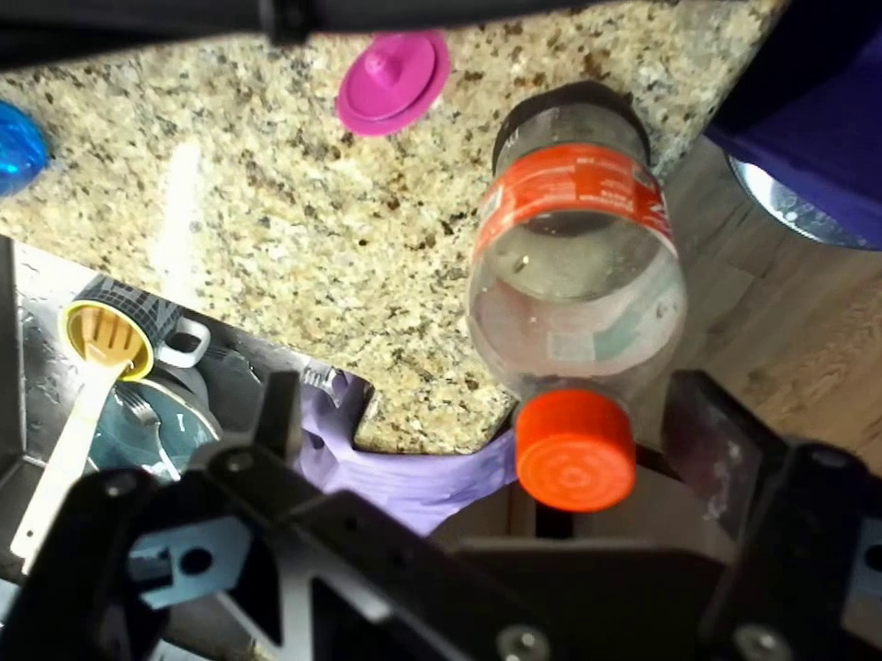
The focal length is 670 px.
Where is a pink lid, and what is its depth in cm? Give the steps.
Pixel: (385, 83)
Endpoints: (362, 52), (426, 110)
Size in the image = √((426 − 362)² + (110 − 52)²) = 86 px
Real size ≈ 3.6 cm
Distance from the camera = focal length × real size / size in the image = 670 × 3.6 / 86 = 28.0 cm
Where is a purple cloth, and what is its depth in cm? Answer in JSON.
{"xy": [411, 478], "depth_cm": 53.1}
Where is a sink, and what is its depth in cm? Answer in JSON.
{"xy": [17, 341], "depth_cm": 80.6}
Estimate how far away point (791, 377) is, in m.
1.49
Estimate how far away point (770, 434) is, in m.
0.13
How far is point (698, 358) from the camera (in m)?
1.51
